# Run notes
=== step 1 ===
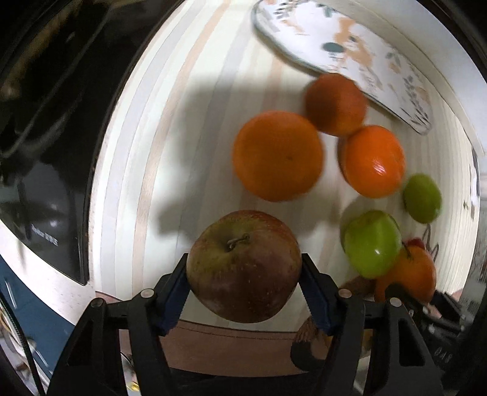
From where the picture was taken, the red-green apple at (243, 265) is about 7.7 cm away.
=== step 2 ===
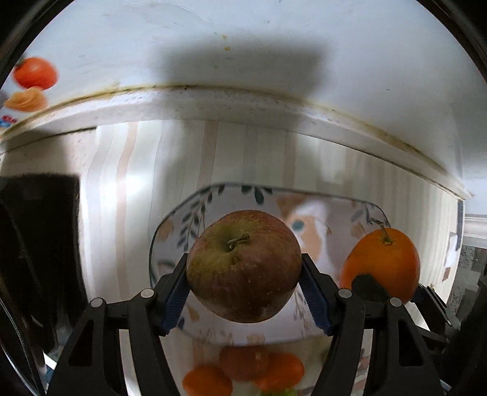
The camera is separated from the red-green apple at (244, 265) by 7.7 cm.
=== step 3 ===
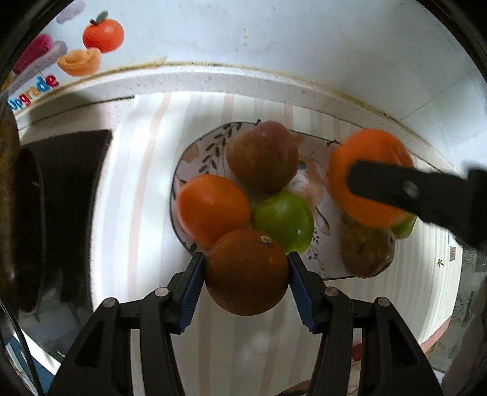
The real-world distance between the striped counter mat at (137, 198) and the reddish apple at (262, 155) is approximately 14.1 cm.
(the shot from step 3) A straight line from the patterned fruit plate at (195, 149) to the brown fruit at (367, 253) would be 19.6 cm long.
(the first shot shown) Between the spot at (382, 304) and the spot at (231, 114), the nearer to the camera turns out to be the spot at (382, 304).
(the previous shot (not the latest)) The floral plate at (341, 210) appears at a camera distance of 17.0 cm.
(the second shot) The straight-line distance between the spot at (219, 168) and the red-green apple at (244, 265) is 11.4 cm.
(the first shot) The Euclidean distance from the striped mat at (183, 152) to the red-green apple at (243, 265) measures 9.2 cm.
